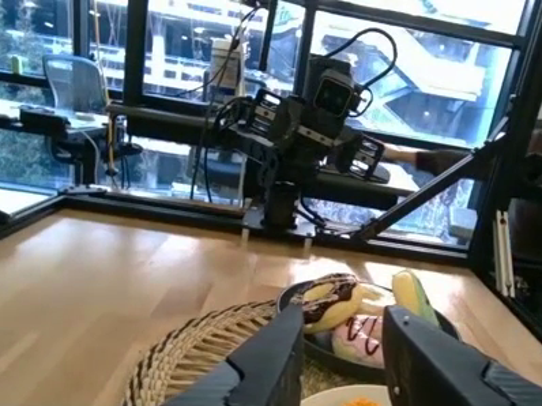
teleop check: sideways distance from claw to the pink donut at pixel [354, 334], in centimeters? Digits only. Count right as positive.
+3.5
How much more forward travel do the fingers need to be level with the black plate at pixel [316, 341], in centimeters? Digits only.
27.1
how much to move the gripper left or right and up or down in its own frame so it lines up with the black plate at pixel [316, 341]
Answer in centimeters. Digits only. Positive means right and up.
(-0.1, -17.1)
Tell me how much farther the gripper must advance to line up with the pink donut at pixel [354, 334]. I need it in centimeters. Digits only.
26.9
